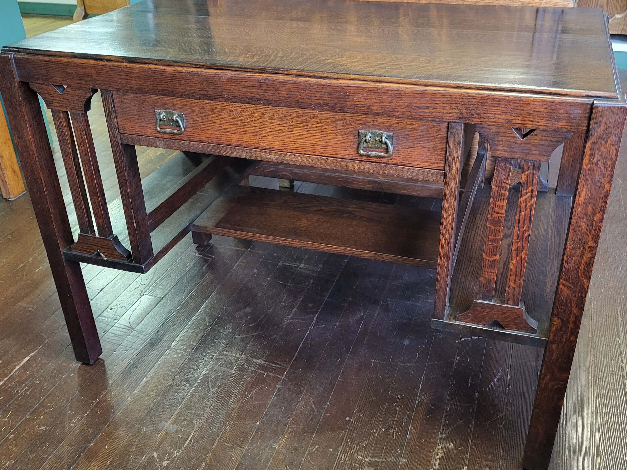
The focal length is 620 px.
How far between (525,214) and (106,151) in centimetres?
239

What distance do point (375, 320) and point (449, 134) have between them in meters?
0.86

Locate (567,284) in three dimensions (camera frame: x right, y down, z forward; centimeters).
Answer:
(47, 9, 114)

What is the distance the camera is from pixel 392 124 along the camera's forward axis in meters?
1.13

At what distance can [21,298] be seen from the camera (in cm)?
196

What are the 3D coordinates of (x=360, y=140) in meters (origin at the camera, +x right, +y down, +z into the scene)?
(0.09, -0.18, 1.16)

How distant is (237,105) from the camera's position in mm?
1210

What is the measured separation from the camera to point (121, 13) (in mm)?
1612

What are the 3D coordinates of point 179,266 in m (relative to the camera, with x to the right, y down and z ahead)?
(-0.45, 0.11, 2.11)

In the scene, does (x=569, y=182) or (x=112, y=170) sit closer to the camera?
(x=569, y=182)

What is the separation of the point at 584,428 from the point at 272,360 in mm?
796

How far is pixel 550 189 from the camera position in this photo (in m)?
1.81

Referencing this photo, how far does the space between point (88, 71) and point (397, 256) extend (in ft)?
2.60

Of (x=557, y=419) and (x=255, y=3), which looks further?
(x=255, y=3)

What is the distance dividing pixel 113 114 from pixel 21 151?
27 centimetres

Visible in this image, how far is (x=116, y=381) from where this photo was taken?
163 centimetres

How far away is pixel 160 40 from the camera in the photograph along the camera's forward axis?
4.40ft

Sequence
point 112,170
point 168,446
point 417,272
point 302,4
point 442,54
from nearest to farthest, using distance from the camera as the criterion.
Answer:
point 442,54, point 168,446, point 302,4, point 417,272, point 112,170

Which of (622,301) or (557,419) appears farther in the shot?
(622,301)

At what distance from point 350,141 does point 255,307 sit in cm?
86

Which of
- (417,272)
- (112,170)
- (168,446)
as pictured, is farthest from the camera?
(112,170)

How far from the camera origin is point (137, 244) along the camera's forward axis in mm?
1451

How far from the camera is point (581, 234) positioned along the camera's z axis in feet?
3.54
